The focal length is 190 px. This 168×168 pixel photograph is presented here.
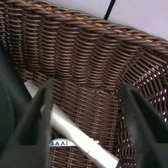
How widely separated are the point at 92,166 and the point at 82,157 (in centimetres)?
1.6

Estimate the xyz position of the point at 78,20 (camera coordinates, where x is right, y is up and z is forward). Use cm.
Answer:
(-0.6, 6.3, 19.2)

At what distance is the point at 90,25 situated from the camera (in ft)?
0.637

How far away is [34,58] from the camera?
0.811ft

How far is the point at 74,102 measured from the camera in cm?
25.9

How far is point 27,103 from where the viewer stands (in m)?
0.174

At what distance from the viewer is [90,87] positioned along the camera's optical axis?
0.893ft

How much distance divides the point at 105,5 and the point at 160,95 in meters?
0.112

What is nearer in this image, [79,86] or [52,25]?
[52,25]

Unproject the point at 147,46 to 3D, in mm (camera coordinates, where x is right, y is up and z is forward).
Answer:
(65, 38, 199)

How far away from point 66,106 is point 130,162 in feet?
0.345

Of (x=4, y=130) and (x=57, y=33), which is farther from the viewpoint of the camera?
(x=57, y=33)

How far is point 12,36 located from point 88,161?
7.00 inches

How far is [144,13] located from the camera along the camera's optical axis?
0.185 meters

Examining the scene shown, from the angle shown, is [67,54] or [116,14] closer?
[116,14]

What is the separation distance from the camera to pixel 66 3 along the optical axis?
205 millimetres

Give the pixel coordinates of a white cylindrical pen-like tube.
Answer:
[77, 134]

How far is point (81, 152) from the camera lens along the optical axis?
0.232 metres
